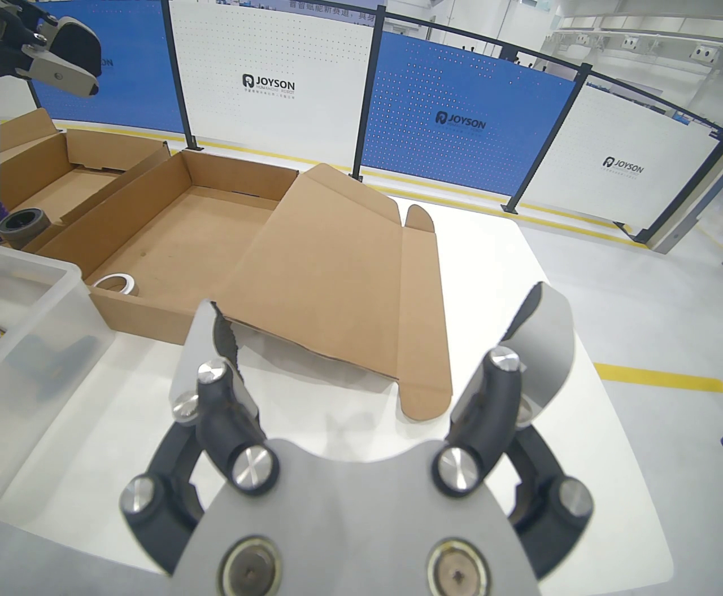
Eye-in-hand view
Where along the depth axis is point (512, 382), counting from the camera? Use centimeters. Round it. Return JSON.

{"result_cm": 7}

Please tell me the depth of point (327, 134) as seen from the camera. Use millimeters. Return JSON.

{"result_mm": 2210}

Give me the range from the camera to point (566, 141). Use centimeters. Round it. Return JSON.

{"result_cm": 202}

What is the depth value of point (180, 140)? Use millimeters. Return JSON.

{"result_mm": 2319}

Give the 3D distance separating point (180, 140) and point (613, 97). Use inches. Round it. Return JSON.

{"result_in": 136}

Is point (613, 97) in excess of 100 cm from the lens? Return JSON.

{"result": true}

